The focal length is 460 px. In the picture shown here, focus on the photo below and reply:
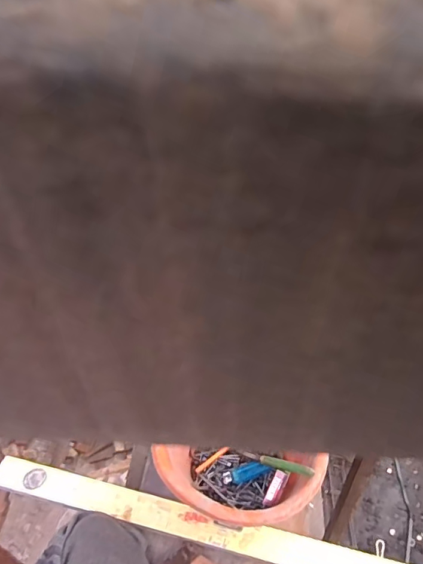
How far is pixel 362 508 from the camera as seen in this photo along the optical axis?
8.031 ft

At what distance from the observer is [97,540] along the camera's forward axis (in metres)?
0.598

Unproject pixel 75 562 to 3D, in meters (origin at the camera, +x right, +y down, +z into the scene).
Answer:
(-0.172, 0.362, 0.571)

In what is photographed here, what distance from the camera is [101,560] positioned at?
22.41 inches

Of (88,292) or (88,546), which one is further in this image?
(88,546)

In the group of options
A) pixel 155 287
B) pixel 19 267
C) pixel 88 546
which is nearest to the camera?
pixel 19 267

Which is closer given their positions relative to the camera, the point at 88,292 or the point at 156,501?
the point at 88,292

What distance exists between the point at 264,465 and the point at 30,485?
0.382m

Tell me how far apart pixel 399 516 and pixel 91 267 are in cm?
292.0

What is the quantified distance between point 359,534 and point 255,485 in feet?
6.946

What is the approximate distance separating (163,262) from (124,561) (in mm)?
619

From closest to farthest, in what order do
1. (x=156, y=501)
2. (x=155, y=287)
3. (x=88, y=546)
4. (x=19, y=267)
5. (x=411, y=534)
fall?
(x=19, y=267)
(x=155, y=287)
(x=88, y=546)
(x=156, y=501)
(x=411, y=534)

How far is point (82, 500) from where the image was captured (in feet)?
2.437

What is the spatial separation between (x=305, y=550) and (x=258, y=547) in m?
0.074

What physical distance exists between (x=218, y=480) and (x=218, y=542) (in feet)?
0.302

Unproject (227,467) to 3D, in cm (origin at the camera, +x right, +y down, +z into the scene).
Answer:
(2.8, 30.8, 71.7)

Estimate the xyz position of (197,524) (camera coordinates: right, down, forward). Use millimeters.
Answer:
(-20, 379, 672)

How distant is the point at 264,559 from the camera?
633 mm

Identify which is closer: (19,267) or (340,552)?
(19,267)

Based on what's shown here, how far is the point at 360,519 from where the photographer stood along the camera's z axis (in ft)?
7.908

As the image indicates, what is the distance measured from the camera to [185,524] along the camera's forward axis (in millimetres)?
672

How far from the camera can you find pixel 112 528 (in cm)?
63.0

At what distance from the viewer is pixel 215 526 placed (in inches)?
26.39
